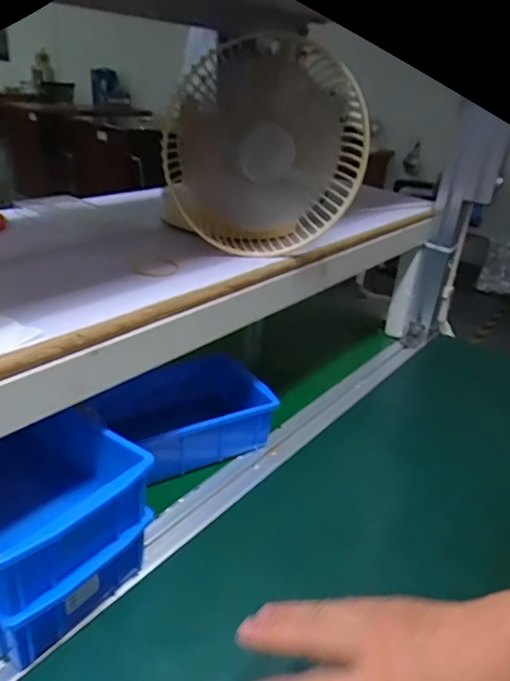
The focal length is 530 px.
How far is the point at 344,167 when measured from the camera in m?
0.531

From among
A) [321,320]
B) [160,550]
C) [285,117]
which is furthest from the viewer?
[321,320]

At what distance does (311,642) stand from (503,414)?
1.020 metres

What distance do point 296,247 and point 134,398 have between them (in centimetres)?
28.0

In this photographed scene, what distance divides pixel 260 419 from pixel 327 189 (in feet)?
0.852

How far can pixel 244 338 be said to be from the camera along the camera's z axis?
104.5 centimetres

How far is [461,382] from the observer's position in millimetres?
1150

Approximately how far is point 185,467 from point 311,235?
282 mm

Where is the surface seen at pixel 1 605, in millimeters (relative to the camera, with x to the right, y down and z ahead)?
(-166, 174, 345)

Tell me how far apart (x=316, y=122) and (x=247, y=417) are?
0.314m

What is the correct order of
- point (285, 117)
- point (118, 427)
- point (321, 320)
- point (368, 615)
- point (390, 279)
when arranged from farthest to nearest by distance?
point (321, 320), point (390, 279), point (118, 427), point (285, 117), point (368, 615)

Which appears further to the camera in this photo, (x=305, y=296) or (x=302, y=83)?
(x=305, y=296)

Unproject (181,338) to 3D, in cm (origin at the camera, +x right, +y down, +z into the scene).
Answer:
(-9.6, -0.2, 68.3)

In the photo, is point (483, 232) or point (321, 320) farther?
point (483, 232)

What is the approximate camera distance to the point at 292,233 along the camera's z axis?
0.567 m

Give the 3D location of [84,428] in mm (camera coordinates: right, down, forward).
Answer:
(-145, 74, 447)

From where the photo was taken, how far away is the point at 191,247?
54.8 centimetres

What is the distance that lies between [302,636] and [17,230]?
1.473 ft

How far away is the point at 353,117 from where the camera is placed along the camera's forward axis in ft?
1.670

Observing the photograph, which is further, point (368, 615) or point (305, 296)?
point (305, 296)

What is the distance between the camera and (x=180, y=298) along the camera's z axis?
432mm

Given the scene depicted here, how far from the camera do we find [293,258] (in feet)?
1.839

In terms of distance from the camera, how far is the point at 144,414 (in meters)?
0.648
